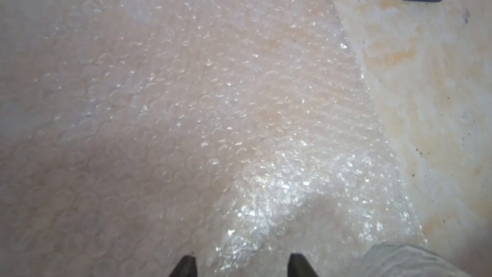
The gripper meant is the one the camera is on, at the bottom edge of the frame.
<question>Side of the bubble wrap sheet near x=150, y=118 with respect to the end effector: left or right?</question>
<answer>left</answer>
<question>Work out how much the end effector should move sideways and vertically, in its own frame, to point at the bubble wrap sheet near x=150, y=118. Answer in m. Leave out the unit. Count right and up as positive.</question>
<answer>[-0.052, 0.040]</answer>
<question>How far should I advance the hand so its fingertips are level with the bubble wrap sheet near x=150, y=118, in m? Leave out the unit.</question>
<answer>0.058</answer>
